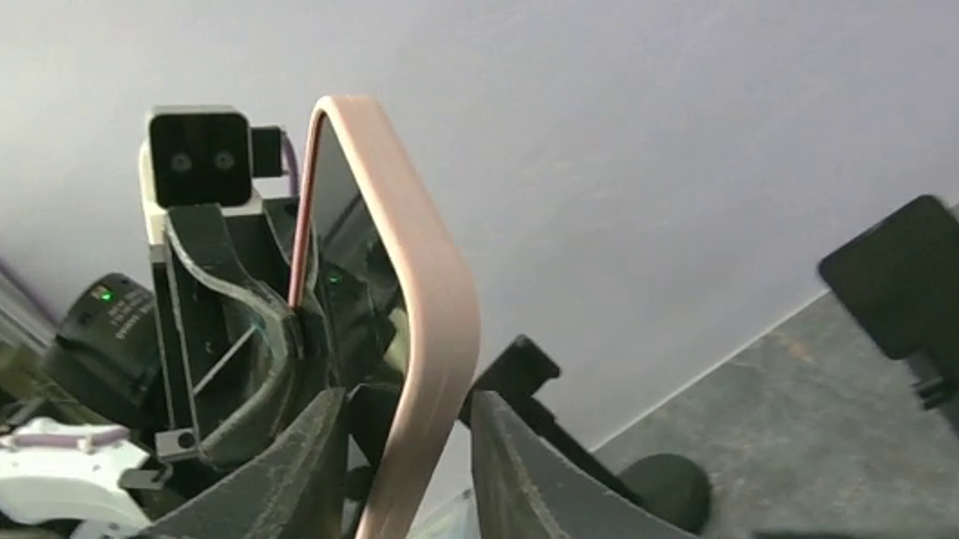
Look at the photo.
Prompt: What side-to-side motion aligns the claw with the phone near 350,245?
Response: 1.4 cm to the left

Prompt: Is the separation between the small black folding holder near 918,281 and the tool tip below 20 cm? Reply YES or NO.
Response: NO

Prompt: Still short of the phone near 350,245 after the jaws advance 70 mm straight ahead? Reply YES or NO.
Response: NO

